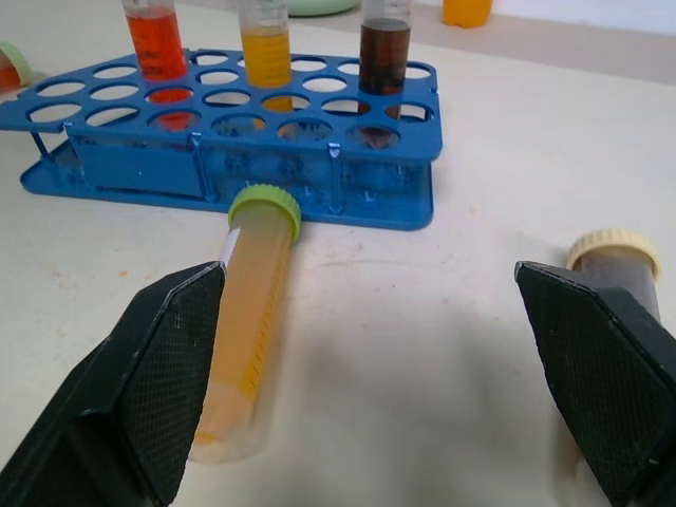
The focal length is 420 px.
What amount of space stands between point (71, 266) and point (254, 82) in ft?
0.485

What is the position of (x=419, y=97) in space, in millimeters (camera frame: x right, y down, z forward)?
(51, -91, 246)

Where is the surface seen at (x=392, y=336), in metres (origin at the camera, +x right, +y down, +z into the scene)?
(0.024, 0.034, 0.171)

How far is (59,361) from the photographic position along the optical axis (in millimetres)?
161

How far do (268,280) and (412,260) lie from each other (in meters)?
0.078

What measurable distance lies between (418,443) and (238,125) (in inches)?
7.05

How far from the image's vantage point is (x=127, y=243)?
8.36 inches

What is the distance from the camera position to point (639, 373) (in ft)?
0.199

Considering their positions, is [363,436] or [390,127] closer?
[363,436]

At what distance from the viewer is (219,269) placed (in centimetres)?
9.5

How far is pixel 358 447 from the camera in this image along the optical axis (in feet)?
0.442

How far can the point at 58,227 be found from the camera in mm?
221

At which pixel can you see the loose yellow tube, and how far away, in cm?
[251,317], 14.4 cm

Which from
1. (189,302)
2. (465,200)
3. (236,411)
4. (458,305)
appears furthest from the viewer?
(465,200)

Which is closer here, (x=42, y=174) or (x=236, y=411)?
(x=236, y=411)

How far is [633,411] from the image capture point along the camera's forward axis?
62 millimetres

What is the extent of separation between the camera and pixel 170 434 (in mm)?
68

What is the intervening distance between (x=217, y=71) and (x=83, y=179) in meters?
0.111
